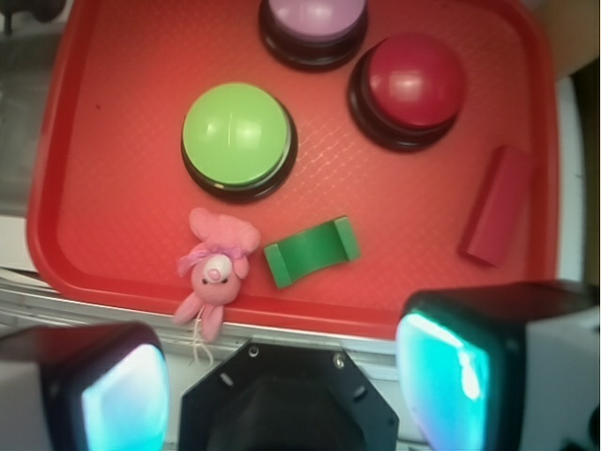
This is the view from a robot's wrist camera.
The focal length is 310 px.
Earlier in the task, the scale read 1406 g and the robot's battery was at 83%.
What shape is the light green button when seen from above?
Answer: The light green button is round.
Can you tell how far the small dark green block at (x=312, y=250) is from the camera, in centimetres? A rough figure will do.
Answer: 22cm
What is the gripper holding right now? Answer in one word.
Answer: Nothing
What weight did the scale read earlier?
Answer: 1406 g
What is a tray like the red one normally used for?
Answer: It is normally used for carrying or keeping items together.
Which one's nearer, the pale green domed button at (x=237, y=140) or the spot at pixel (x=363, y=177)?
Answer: The pale green domed button at (x=237, y=140)
